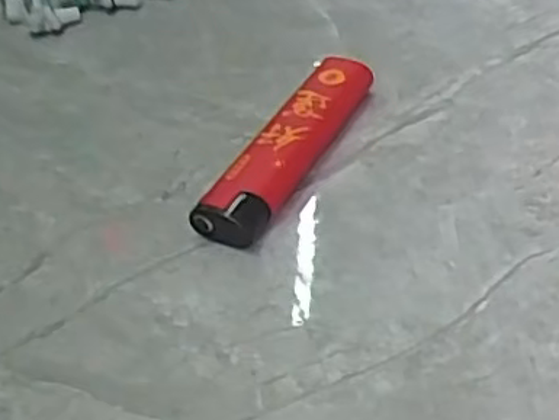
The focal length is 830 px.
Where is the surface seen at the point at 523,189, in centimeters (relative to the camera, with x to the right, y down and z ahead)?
(6.7, -0.6, 22.4)

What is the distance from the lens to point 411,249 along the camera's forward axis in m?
0.212

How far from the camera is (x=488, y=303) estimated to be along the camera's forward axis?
19.6cm

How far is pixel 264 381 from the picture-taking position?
0.617ft

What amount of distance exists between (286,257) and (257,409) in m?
0.046

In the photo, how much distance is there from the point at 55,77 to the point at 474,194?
15.1 centimetres

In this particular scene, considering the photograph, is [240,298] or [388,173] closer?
[240,298]

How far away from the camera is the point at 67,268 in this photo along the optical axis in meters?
0.222

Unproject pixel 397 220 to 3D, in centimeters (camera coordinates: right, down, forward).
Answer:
(3.2, 0.3, 22.1)

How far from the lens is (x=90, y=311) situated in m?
0.211

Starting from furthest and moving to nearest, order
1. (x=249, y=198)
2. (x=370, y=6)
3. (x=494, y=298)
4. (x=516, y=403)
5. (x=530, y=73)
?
(x=370, y=6) → (x=530, y=73) → (x=249, y=198) → (x=494, y=298) → (x=516, y=403)

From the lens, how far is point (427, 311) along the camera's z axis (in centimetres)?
19.7

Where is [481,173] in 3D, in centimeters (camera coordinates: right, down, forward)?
(5.7, -1.0, 23.0)

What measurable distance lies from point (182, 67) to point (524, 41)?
11.7 centimetres

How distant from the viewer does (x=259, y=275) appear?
21.3 cm

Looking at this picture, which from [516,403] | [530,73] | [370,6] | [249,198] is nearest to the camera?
[516,403]

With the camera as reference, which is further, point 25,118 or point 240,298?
point 25,118

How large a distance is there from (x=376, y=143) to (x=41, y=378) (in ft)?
0.376

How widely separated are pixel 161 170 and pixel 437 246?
0.086 m

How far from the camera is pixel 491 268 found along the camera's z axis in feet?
0.671

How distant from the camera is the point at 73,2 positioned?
32.0 centimetres

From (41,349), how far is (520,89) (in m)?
0.161

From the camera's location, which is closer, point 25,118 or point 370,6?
point 25,118
